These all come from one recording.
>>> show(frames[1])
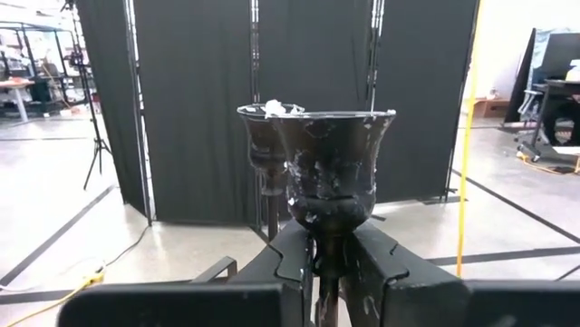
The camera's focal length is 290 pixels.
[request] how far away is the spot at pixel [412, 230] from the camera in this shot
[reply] approx. 2.18 m
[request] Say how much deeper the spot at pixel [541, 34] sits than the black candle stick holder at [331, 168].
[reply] approx. 3.55 m
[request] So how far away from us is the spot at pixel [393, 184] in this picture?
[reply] approx. 2.44 m
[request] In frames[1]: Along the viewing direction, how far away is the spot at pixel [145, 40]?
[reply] approx. 1.93 m
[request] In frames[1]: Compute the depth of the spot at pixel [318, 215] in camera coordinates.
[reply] approx. 0.08 m
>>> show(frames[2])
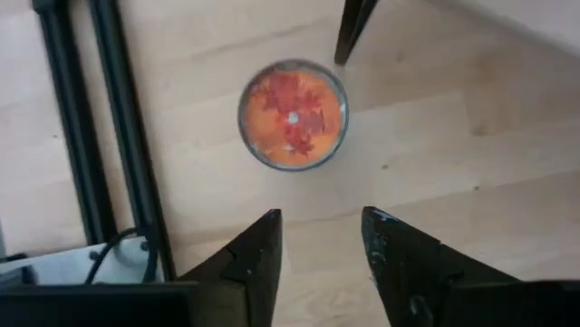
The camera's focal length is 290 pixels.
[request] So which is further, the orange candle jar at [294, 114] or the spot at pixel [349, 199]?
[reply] the spot at pixel [349, 199]
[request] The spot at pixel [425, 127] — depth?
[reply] approx. 0.28 m
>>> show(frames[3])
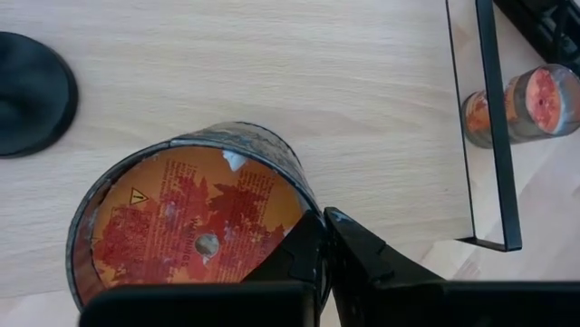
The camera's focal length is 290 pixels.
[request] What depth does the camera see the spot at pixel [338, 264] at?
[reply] approx. 0.09 m
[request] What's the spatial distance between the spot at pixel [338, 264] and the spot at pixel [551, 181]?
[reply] approx. 0.45 m
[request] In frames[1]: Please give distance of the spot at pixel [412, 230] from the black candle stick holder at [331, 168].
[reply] approx. 2.32 m
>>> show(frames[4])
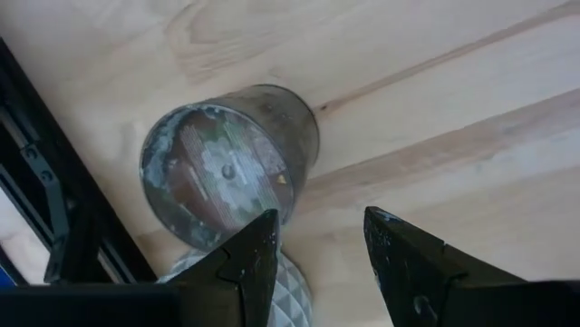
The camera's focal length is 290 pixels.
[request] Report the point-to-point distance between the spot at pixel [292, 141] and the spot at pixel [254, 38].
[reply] approx. 0.10 m
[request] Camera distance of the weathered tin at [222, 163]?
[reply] approx. 0.14 m
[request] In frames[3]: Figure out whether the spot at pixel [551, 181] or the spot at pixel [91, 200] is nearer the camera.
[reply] the spot at pixel [91, 200]
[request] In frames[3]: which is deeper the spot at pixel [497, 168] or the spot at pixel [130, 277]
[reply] the spot at pixel [497, 168]
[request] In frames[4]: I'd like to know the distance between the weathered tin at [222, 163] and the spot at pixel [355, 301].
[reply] approx. 0.20 m
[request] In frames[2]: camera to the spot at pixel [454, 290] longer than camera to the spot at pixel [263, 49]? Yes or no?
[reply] no
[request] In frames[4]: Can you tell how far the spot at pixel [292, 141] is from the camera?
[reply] approx. 0.14 m
